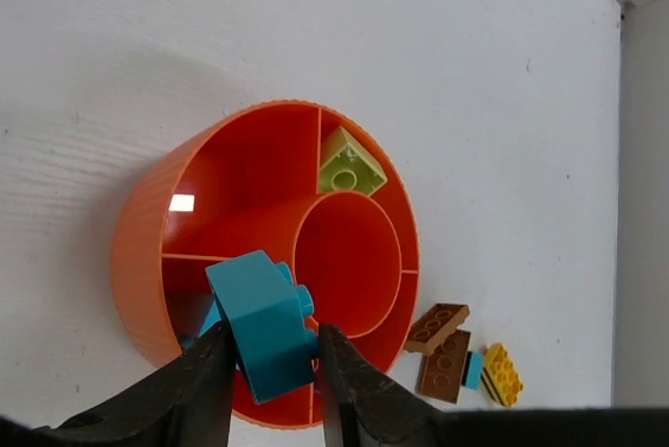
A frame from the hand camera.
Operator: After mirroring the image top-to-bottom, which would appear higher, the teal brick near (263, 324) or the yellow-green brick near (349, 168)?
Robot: the teal brick
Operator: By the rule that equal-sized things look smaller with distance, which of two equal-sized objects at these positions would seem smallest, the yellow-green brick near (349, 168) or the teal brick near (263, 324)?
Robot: the yellow-green brick
